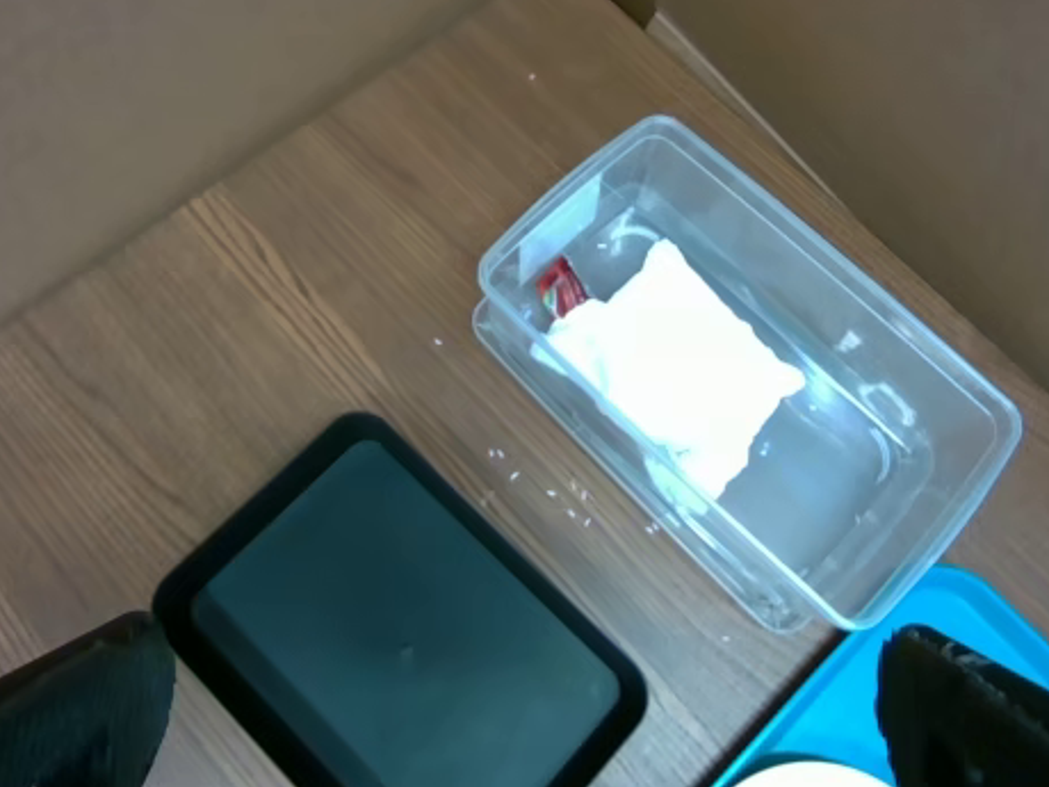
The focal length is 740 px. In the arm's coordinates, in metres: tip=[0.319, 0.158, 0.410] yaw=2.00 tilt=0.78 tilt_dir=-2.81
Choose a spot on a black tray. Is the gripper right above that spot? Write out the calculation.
Black tray: at (386, 644)
Spot straight below the gripper: (461, 640)
Gap right in the picture ≈ -0.050 m
Gap up in the picture ≈ -0.003 m
Picture right, in the arm's axes = (cos(yaw), sin(yaw)) = (cos(2.00), sin(2.00)) = (-0.416, 0.909)
Picture up, in the arm's axes = (-sin(yaw), cos(yaw)) = (-0.909, -0.416)
Move = gap right × picture right + gap up × picture up = -0.050 × (-0.416, 0.909) + (-0.003) × (-0.909, -0.416) = (0.024, -0.044) m
Target = tip + move = (0.319, 0.158) + (0.024, -0.044) = (0.343, 0.114) m
Length of the move = √(0.024² + (-0.044)²) = 0.050 m
Lined up (within 0.02 m)? 0.050 ≥ 0.02, so no
